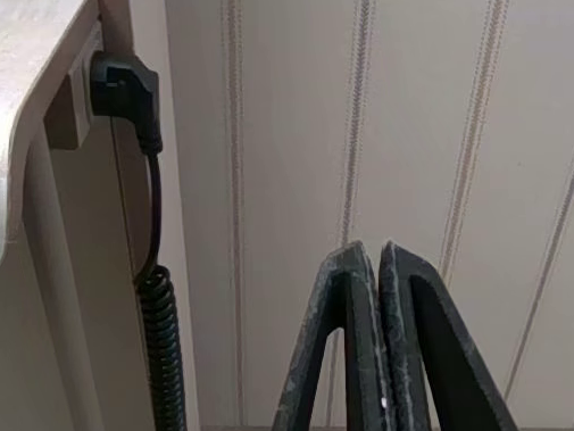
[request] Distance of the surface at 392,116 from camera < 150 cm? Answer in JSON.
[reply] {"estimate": true}
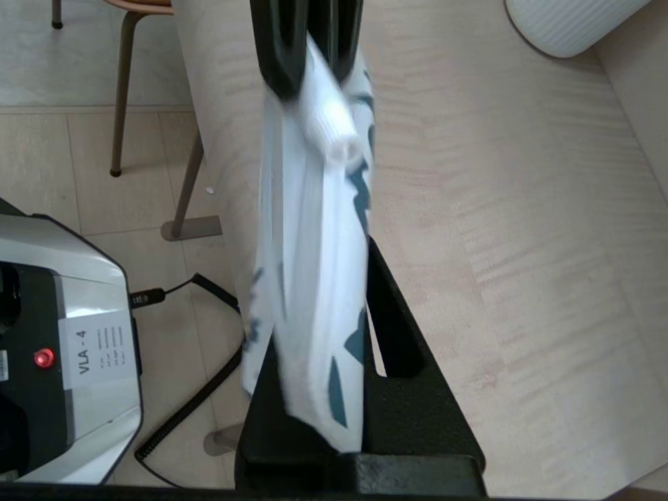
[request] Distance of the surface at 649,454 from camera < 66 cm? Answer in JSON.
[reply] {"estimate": true}
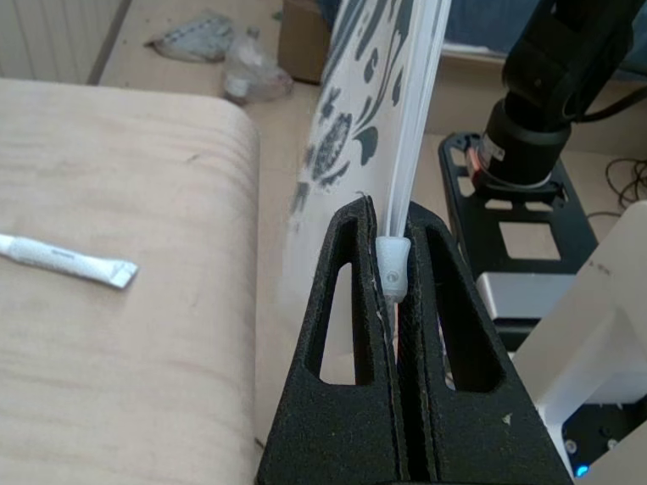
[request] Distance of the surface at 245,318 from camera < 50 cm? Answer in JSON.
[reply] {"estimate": true}
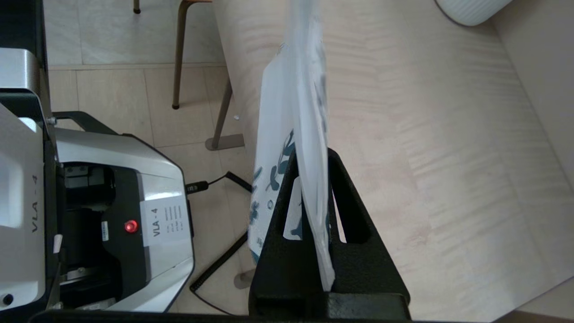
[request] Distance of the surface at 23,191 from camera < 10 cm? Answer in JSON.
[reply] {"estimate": false}
